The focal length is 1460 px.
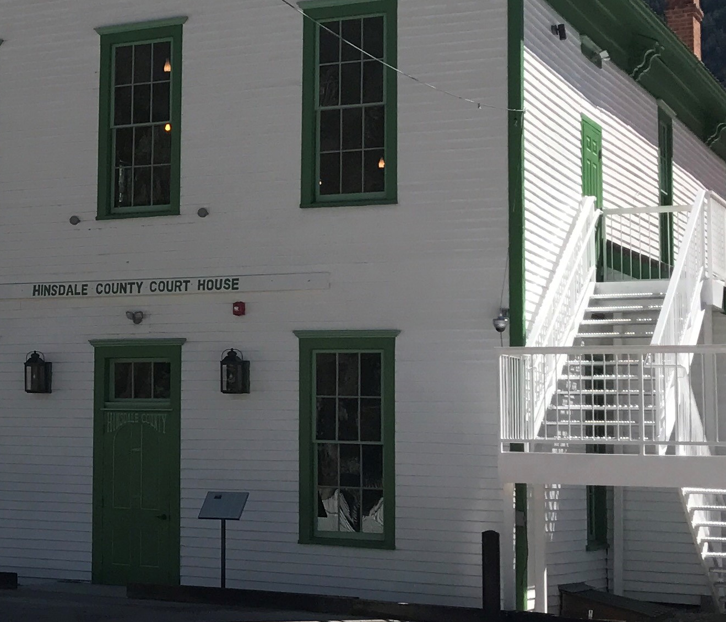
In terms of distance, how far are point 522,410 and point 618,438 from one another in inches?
43.8

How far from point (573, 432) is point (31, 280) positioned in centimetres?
679

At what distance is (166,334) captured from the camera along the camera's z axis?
55.7 ft

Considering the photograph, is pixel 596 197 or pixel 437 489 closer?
pixel 437 489

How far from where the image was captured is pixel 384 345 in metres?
15.9

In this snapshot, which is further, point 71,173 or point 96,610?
point 71,173

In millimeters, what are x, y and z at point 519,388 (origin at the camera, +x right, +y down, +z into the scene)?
(1586, 784, 14945)

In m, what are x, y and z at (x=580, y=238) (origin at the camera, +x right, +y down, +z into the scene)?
(2.55, -0.85, 17.18)

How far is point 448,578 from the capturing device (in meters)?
15.4

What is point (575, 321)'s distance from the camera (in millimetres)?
16615

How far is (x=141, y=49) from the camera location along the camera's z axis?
57.5ft

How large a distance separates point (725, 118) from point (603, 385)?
1179 cm

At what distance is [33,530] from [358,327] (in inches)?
191

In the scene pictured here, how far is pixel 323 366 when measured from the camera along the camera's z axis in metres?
16.3

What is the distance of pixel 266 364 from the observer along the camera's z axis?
16439 millimetres

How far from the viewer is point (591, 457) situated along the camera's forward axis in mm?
14211

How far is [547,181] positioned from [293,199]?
285 centimetres

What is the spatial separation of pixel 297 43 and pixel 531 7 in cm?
267

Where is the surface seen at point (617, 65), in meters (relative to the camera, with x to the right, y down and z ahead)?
(3.44, -3.31, 19.70)

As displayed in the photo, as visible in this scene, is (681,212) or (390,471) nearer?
(390,471)

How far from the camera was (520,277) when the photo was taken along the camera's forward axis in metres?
15.3
